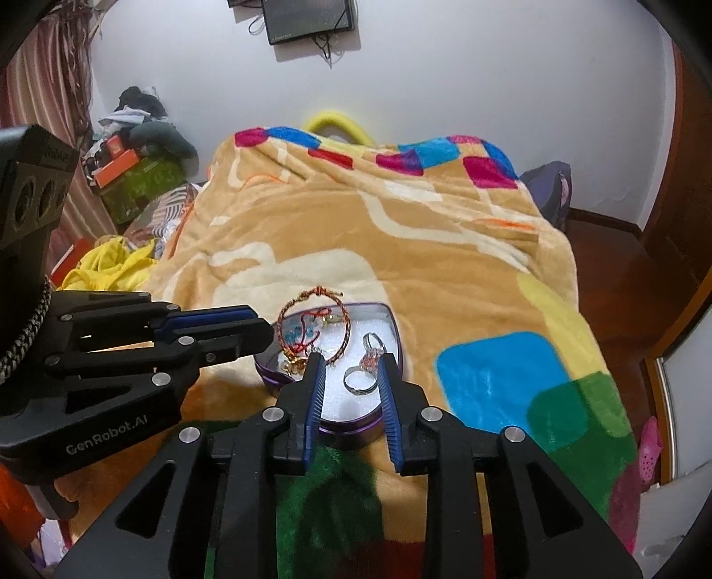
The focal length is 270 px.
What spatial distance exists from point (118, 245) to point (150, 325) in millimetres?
697

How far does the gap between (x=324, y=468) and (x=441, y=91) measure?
1385 mm

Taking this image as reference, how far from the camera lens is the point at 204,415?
0.560 ft

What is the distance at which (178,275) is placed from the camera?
11.15 inches

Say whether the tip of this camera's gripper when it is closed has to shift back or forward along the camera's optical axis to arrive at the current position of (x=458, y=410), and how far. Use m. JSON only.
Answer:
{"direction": "forward", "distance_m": 0.026}

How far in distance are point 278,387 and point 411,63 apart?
134.6 centimetres

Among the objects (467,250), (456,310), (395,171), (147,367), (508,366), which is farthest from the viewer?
(395,171)

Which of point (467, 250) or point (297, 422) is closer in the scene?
point (297, 422)

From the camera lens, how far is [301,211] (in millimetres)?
308

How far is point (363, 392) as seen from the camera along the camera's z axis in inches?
6.09

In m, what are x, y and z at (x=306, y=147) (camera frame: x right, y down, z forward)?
(-0.092, -0.338, 0.564)

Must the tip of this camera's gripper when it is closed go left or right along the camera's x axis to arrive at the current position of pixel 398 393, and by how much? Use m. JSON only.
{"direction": "right", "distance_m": 0.017}

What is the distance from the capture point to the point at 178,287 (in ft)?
0.882

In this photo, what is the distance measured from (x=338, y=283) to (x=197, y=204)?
1.572 feet

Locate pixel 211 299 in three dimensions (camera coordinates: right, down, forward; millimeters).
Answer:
(-137, 5, 256)

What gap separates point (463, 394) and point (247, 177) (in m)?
0.566

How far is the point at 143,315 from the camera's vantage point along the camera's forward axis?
0.362 ft

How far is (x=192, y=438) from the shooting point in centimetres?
6.1

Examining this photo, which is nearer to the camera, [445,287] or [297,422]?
[297,422]

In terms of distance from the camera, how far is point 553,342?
0.177 metres

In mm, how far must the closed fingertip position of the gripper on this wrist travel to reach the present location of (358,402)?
31

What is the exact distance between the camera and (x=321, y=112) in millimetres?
1144

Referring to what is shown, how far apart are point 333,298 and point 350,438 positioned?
10.2 centimetres

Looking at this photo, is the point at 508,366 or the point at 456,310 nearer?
the point at 508,366

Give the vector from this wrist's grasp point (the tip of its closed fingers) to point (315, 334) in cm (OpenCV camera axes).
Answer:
(-2.3, -0.8, 6.6)

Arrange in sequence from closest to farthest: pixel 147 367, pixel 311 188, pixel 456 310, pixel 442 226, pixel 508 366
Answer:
pixel 147 367 < pixel 508 366 < pixel 456 310 < pixel 442 226 < pixel 311 188

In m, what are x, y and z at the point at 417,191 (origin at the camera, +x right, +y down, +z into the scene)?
(0.143, -0.208, 0.514)
